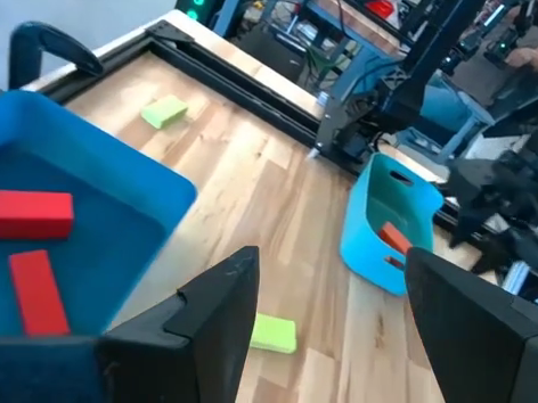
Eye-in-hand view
the spot where the red block at (33, 278) is: what camera-relative move (left/right, up/down, forward/back) gets the yellow-green block at (164, 110) there?
=> Left by 2.4 centimeters, down by 17.9 centimeters and back by 20.4 centimeters.
Going sideways, which direction moves the gripper toward the rectangular blue plastic tray at (18, 145): right or left?
=> Left.
To put the red block at (33, 278) at the rectangular blue plastic tray at (18, 145), which way in the frame must it move? Answer with up or down.
=> Up.
Would 40 centimeters of travel straight ahead put the fingertips further forward than the rectangular blue plastic tray at (18, 145)?
=> Yes.
